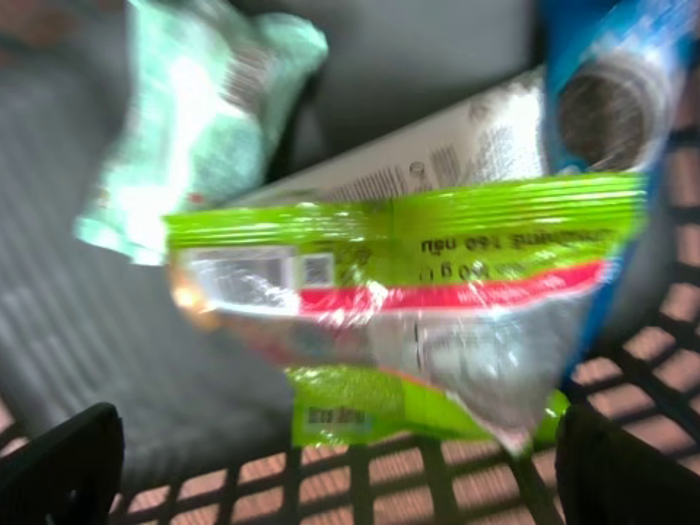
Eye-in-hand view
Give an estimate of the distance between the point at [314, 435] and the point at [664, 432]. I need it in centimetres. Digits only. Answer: 16
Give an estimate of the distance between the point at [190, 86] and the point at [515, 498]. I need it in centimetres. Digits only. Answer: 21
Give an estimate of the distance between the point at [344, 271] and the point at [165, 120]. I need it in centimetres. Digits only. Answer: 10
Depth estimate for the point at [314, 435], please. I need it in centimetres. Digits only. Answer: 25
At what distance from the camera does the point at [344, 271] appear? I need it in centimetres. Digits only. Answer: 16
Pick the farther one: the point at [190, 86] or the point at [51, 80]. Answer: point at [51, 80]
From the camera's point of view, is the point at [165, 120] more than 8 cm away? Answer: Yes.
